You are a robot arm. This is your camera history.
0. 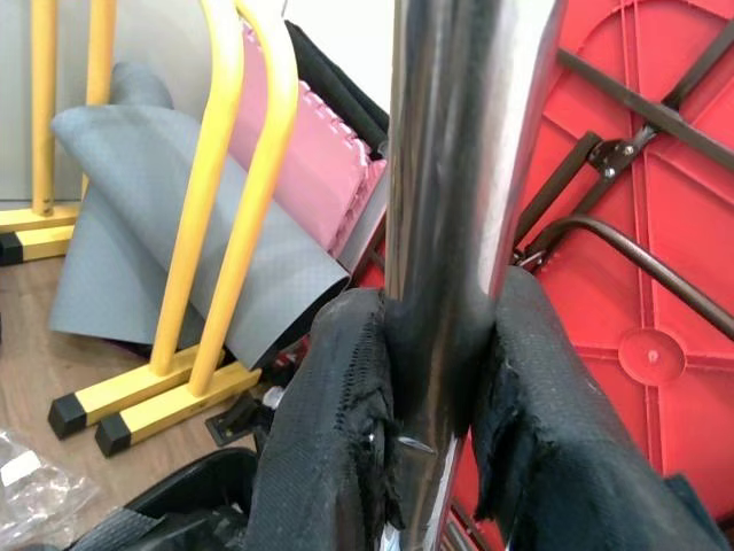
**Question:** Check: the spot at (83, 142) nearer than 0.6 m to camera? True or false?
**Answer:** False.

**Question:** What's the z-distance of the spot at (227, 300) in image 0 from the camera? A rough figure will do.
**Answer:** 0.72 m.

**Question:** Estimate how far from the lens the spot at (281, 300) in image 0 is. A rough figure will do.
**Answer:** 0.79 m.

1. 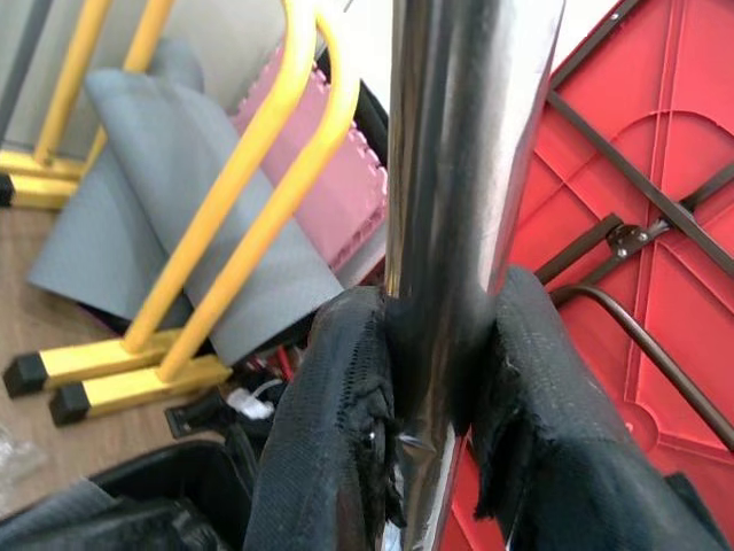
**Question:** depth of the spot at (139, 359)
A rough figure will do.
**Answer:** 0.84 m.

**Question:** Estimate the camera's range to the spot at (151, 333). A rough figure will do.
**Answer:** 0.81 m.

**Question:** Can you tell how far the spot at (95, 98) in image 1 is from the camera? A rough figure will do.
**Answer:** 0.86 m.

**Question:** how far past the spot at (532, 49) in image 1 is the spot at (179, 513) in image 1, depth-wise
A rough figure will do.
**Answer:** 0.48 m.

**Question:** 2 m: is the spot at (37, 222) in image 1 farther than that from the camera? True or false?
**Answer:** False.

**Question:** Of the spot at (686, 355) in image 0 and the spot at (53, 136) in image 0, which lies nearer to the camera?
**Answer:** The spot at (686, 355) in image 0.

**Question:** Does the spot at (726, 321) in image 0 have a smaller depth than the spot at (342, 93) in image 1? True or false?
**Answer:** True.

